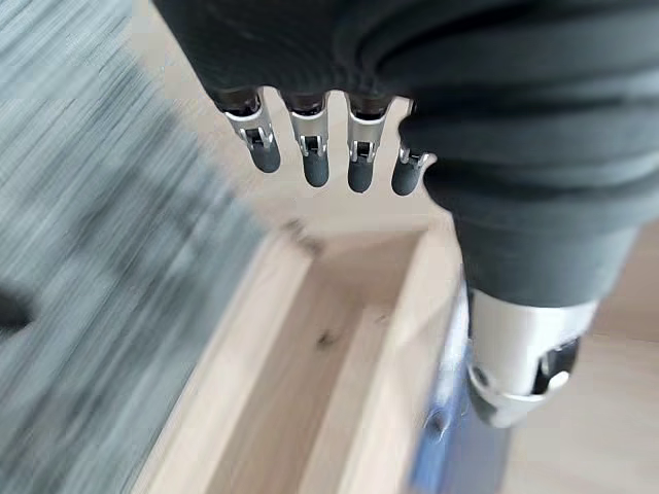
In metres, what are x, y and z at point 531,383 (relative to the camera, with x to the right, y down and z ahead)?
(0.038, 0.024, 0.063)

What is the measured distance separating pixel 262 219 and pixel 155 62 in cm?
32.2

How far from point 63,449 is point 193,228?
42.5 cm

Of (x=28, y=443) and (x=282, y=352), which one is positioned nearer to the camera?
(x=28, y=443)

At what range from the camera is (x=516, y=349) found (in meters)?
0.061

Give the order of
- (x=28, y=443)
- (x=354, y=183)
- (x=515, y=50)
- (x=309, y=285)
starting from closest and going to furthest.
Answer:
(x=515, y=50), (x=354, y=183), (x=28, y=443), (x=309, y=285)

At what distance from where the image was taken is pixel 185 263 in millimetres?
644

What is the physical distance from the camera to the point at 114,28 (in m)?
0.553

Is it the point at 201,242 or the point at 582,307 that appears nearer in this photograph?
the point at 582,307

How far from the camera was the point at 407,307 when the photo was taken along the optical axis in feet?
1.300

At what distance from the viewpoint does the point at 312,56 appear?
67mm

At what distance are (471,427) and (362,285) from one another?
13.46 inches

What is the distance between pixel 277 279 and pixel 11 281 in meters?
0.424

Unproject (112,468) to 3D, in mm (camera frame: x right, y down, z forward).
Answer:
(-398, 363, 563)

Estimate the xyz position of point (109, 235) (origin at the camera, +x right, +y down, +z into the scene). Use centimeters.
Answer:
(-39.7, -5.0, 55.8)

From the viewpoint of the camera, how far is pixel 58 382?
0.511 metres

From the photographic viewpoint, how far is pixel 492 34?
0.147 feet

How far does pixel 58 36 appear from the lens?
0.502m

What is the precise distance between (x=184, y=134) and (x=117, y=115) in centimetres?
11.0

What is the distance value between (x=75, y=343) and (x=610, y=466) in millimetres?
841

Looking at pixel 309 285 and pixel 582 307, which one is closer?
pixel 582 307

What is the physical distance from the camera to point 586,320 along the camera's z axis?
0.060m

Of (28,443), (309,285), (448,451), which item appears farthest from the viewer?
(309,285)
